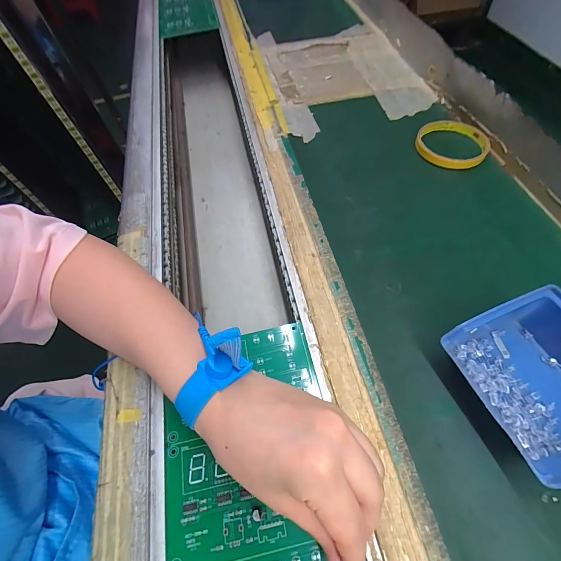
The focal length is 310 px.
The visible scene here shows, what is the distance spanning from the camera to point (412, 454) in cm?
21.7

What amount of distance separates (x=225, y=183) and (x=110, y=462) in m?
0.458

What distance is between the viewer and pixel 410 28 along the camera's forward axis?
494 mm

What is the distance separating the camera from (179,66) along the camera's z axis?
850 millimetres

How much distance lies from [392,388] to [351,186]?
24.6 cm

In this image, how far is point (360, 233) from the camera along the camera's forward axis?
332 millimetres

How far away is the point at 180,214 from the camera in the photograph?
0.501 metres

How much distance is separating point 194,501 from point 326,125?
44.8cm

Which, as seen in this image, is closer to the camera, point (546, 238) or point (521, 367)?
point (521, 367)

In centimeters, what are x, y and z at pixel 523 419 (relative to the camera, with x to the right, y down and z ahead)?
(17.4, 9.9, 22.2)

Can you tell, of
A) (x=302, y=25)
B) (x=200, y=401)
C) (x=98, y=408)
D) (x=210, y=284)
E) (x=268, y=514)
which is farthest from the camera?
(x=302, y=25)

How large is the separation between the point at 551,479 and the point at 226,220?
18.53 inches

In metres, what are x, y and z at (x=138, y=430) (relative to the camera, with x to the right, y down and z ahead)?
(-0.110, 0.116, 0.239)

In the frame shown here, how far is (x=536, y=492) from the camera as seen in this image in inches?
8.03

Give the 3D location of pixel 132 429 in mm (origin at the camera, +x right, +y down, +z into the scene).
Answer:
(-115, 115, 240)

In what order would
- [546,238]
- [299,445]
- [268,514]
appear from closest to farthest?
1. [299,445]
2. [268,514]
3. [546,238]

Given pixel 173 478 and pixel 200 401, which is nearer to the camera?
pixel 200 401

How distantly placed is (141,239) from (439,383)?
322 mm

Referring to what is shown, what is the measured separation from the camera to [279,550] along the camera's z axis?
0.203m

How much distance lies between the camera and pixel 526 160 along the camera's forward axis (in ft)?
1.106

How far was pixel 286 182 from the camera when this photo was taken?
1.234 feet

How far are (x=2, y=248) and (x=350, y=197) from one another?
32.6 centimetres

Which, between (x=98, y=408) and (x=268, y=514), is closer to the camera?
(x=268, y=514)
